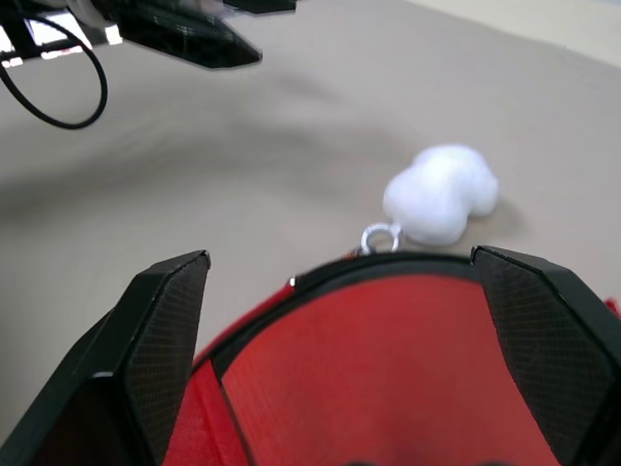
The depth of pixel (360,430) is 6 in.
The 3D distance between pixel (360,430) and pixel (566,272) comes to 4 in.
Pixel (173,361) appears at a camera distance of 3 in.
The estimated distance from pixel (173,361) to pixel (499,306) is 3 in.
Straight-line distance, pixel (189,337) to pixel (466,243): 8 in.
